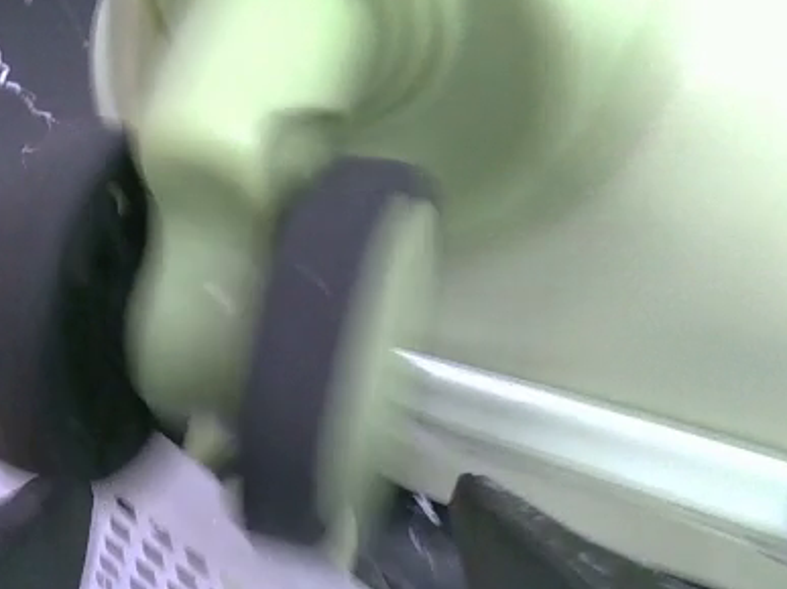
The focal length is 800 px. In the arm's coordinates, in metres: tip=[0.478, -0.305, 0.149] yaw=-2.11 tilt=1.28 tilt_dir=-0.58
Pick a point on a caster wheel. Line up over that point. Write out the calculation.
Caster wheel: at (346, 301)
Spot straight below the gripper: (277, 494)
Offset right in the image ≈ 0.001 m
Offset up in the image ≈ 0.009 m
Image right, in the arm's axes = (cos(yaw), sin(yaw)) = (cos(-2.11), sin(-2.11)) = (-0.513, -0.858)
Image up, in the arm's axes = (-sin(yaw), cos(yaw)) = (0.858, -0.513)
Move = offset right * image right + offset up * image up = 0.001 * (-0.513, -0.858) + 0.009 * (0.858, -0.513) = (0.007, -0.005) m
New position = tip + move = (0.478, -0.305) + (0.007, -0.005) = (0.485, -0.310) m
Distance to move = sqrt(0.007^2 + (-0.005)^2) = 0.009 m
Lined up before the move (within 0.02 m)? 0.009 < 0.02, so yes
